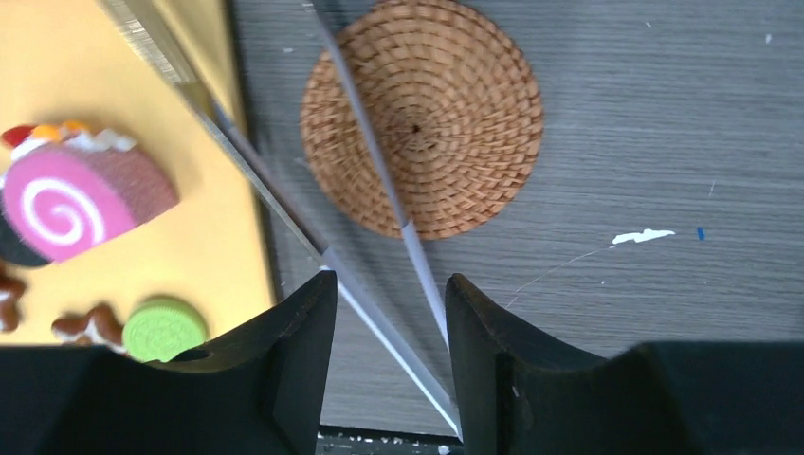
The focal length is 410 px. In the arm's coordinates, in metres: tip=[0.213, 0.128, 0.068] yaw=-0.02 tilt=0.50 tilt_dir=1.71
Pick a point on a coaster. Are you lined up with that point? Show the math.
Coaster: at (445, 81)
Going straight down, the gripper lands at: (400, 227)
Offset right in the image ≈ 0.019 m
Offset up in the image ≈ 0.067 m
Image right, in the arm's axes = (cos(yaw), sin(yaw)) = (cos(-0.02), sin(-0.02)) = (1.000, -0.020)
Image up, in the arm's axes = (-sin(yaw), cos(yaw)) = (0.020, 1.000)
Move = offset right × image right + offset up × image up = 0.019 × (1.000, -0.020) + 0.067 × (0.020, 1.000) = (0.020, 0.067) m
New position = tip + move = (0.213, 0.128) + (0.020, 0.067) = (0.233, 0.195) m
Distance to move = √(0.020² + 0.067²) = 0.070 m
Lined up (within 0.02 m)? 0.070 ≥ 0.02, so no
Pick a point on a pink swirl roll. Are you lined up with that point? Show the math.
Pink swirl roll: at (82, 194)
Going straight down, the gripper lands at: (400, 227)
Offset right in the image ≈ -0.131 m
Offset up in the image ≈ 0.023 m
Image right, in the arm's axes = (cos(yaw), sin(yaw)) = (cos(-0.02), sin(-0.02)) = (1.000, -0.020)
Image up, in the arm's axes = (-sin(yaw), cos(yaw)) = (0.020, 1.000)
Move = offset right × image right + offset up × image up = -0.131 × (1.000, -0.020) + 0.023 × (0.020, 1.000) = (-0.131, 0.026) m
New position = tip + move = (0.213, 0.128) + (-0.131, 0.026) = (0.082, 0.154) m
Distance to move = √((-0.131)² + 0.026²) = 0.134 m
Lined up (within 0.02 m)? 0.134 ≥ 0.02, so no
